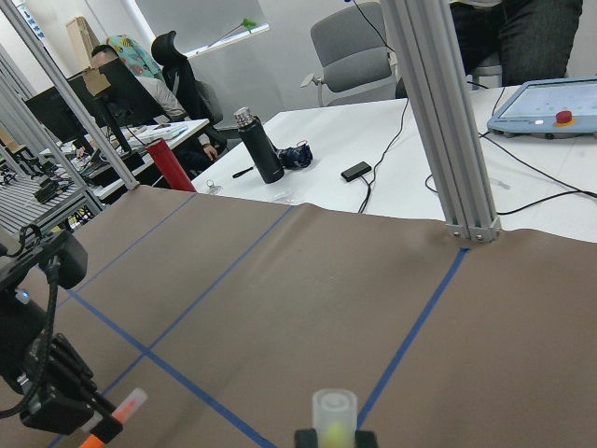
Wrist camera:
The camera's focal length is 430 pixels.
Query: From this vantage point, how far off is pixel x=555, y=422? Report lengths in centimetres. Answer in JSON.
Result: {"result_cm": 38.3}
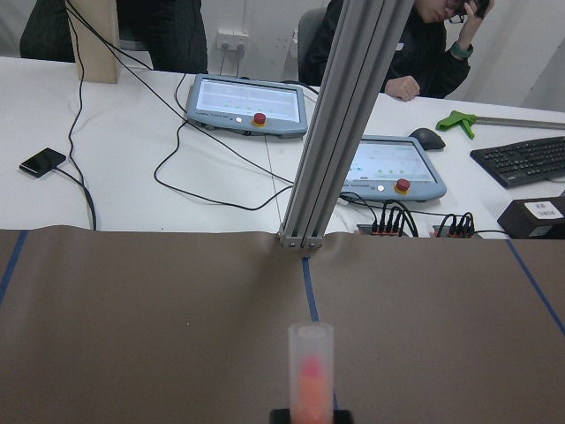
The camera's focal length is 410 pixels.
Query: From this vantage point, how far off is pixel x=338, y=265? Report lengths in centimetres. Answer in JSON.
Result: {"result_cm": 63.3}
